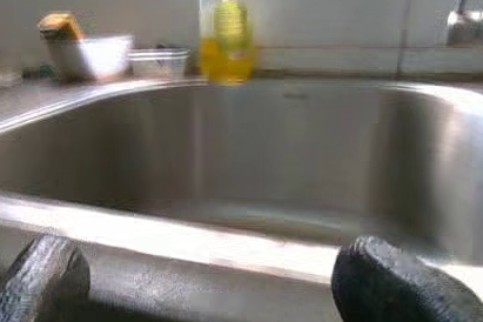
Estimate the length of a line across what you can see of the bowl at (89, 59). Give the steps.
Physical span ≈ 10.7 cm
Opposite edges: (52, 62), (127, 56)
Span in the image = √((127 - 52)² + (62 - 56)²) = 75 px
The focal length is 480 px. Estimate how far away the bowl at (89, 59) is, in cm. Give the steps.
Distance from the camera = focal length × physical span / span in the image = 480 × 10.7 / 75 = 68.5 cm
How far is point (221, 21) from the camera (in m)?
0.585
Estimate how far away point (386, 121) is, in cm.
54.3
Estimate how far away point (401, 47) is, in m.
0.574
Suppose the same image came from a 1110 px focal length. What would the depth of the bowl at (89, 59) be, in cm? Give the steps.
Distance from the camera = focal length × physical span / span in the image = 1110 × 10.7 / 75 = 158.4 cm
